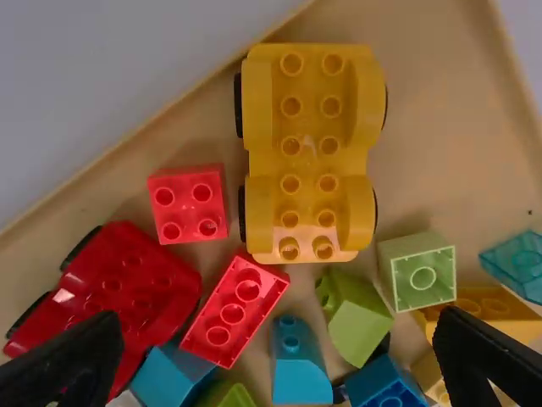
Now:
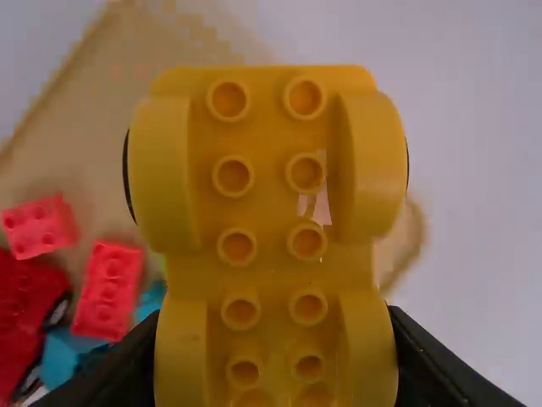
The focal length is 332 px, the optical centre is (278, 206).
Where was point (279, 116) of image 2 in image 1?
moved
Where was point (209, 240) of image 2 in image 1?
moved
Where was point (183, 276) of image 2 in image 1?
moved
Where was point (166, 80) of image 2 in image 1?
moved
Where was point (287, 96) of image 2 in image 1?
moved
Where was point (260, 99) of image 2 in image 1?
moved
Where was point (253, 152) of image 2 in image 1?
moved
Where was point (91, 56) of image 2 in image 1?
[295, 19]
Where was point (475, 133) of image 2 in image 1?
out of view
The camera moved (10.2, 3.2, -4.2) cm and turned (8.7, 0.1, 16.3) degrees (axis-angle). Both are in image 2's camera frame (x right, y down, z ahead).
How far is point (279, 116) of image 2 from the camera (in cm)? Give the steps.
Same point in image 1: it moved, so can't triangulate
Estimated depth ≈ 7.4 cm
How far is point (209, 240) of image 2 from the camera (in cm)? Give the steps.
Same point in image 1: it moved, so can't triangulate
Estimated depth ≈ 7.7 cm
